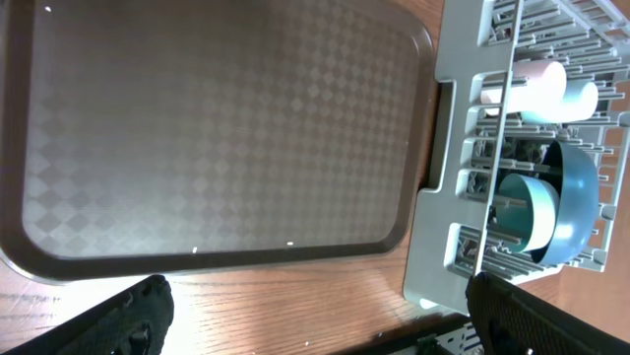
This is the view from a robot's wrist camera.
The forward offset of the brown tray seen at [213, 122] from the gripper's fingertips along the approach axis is 8.3 in.
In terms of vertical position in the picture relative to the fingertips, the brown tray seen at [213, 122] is further up.
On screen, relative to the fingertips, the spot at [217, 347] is lower.
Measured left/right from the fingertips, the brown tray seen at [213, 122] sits 3.7 in to the left.
